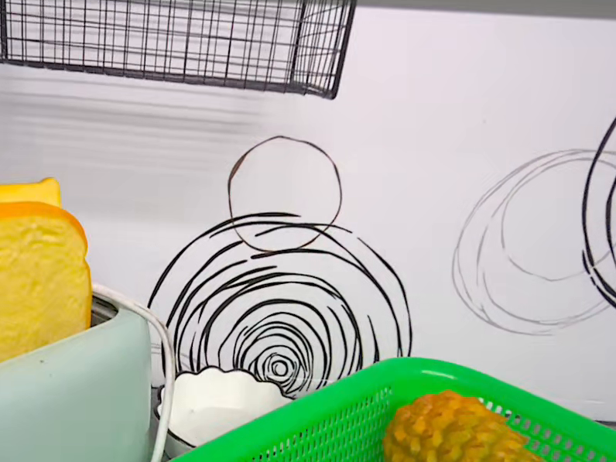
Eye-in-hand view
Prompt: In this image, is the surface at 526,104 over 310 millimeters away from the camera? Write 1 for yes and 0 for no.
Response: 1

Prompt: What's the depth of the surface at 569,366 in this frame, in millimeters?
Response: 700 millimeters or so.

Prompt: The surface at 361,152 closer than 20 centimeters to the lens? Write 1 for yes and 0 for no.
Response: 0

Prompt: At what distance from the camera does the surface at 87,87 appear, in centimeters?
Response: 50.5 centimeters or so.

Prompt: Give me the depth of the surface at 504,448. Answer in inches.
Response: Its depth is about 15.7 inches.

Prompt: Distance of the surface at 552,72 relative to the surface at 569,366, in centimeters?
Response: Somewhere around 30.9 centimeters.

